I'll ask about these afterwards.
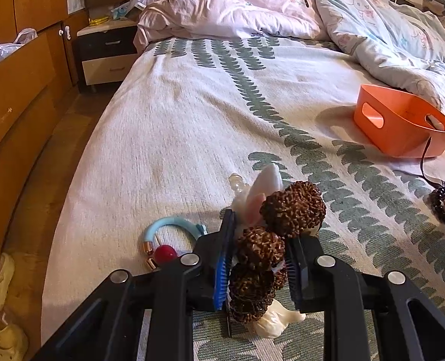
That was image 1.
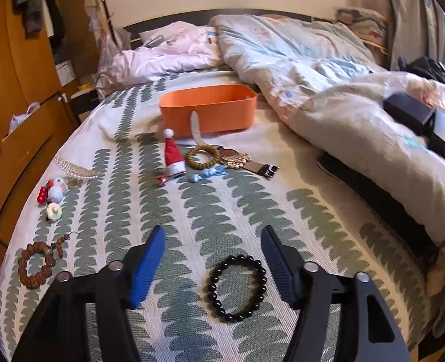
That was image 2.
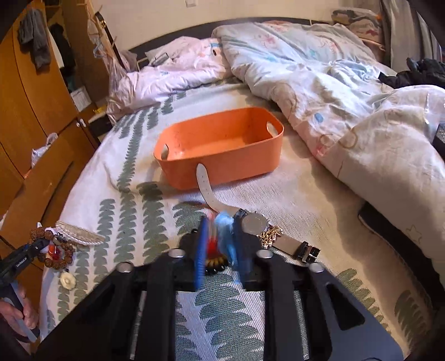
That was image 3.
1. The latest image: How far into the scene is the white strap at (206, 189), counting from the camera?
Close to 233 mm.
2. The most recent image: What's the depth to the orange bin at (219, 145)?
The depth is 348 mm.
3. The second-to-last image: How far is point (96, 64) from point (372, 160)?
Just about 1954 mm.
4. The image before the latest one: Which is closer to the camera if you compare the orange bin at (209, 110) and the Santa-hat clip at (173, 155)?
The Santa-hat clip is closer to the camera.
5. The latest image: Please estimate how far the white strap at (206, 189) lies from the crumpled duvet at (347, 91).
Just about 359 mm.
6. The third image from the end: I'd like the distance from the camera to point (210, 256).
Around 85 mm.
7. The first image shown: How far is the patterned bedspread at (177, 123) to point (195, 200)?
That's roughly 139 mm.
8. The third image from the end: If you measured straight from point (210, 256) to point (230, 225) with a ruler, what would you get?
That's roughly 27 mm.
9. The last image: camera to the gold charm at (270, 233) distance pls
Its depth is about 187 mm.
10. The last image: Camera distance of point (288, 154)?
281 mm or so.
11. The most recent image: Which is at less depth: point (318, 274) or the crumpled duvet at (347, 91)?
Point (318, 274), I think.
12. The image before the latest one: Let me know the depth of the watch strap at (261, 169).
Estimated at 277 mm.
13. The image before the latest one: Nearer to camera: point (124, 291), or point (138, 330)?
Point (124, 291), by the look of it.
